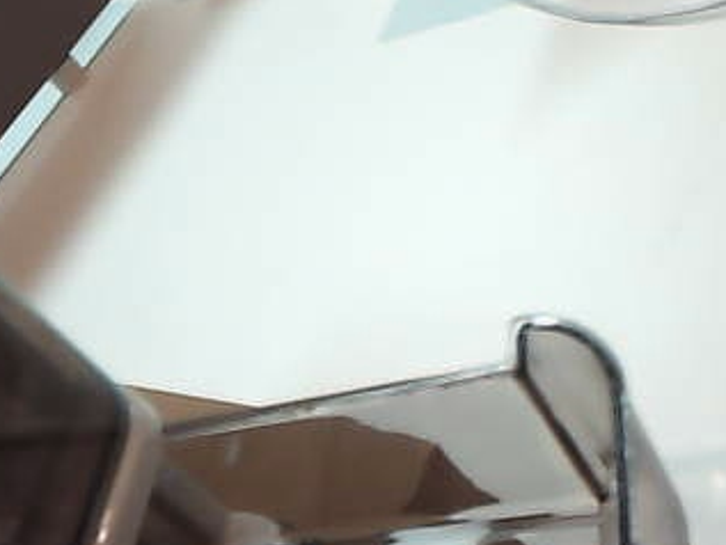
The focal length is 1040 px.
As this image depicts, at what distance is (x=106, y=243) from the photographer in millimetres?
609

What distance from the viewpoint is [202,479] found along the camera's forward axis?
0.21 m

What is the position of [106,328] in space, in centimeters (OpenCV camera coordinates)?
(-13.5, 2.9, 55.4)

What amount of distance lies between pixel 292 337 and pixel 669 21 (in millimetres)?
233

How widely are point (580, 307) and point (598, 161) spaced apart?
0.08 metres

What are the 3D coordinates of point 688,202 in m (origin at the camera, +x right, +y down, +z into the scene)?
(0.130, -0.028, 0.412)

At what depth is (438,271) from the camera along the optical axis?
0.46m

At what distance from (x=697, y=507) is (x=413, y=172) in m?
0.23

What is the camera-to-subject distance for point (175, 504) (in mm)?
210

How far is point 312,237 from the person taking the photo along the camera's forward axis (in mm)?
518

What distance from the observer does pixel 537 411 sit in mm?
165

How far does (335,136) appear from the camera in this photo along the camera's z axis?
1.844 feet

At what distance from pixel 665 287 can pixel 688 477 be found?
0.08 metres

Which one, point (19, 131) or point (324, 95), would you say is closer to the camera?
point (324, 95)

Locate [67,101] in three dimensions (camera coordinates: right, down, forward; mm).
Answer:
(-216, -125, 761)

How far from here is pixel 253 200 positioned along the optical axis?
562 millimetres

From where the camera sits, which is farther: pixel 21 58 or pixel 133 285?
pixel 21 58

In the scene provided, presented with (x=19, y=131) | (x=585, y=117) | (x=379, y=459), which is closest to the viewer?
(x=379, y=459)

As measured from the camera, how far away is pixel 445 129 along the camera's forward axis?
1.703ft

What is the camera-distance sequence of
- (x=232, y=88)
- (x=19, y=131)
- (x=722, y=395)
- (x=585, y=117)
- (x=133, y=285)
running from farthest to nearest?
(x=19, y=131) > (x=232, y=88) > (x=133, y=285) > (x=585, y=117) > (x=722, y=395)

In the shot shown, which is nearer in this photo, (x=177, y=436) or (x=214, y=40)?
(x=177, y=436)

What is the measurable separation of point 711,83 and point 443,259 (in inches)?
5.52

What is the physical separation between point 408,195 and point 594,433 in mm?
340
